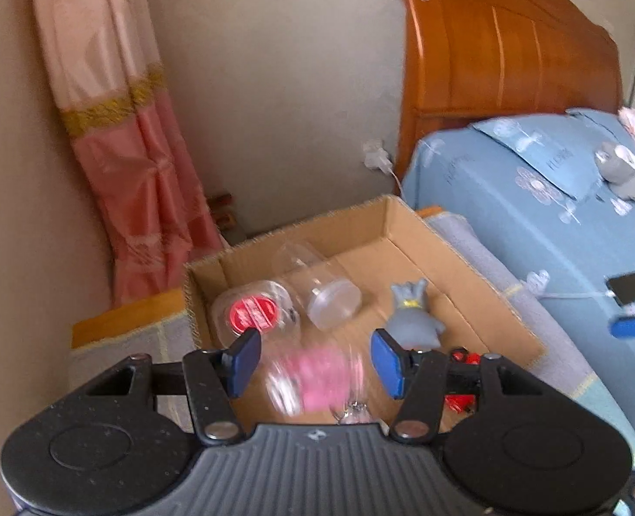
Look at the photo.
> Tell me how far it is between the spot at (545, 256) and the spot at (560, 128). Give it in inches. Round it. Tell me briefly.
Between the spot at (545, 256) and the spot at (560, 128), the distance is 24 inches.
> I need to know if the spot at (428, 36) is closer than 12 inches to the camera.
No.
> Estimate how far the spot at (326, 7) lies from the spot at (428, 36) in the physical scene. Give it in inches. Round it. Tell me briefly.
The Euclidean distance from the spot at (428, 36) to the spot at (326, 7) measures 12 inches.
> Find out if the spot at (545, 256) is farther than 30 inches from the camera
No.
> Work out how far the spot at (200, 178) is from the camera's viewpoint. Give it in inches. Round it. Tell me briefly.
The distance between the lens and the spot at (200, 178) is 37 inches.
